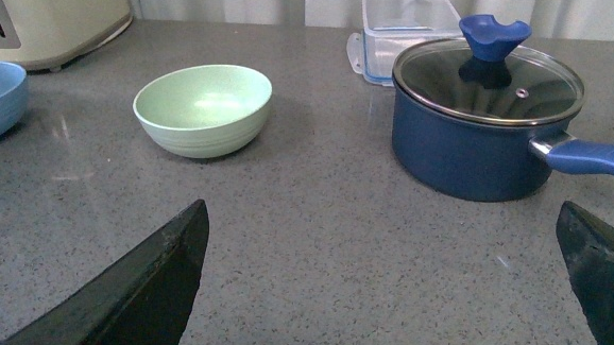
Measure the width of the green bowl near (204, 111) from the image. 12.7 cm
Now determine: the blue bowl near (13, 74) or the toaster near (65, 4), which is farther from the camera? the toaster
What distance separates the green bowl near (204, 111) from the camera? 48.3 cm
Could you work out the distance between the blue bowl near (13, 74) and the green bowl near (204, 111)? 21.9 cm
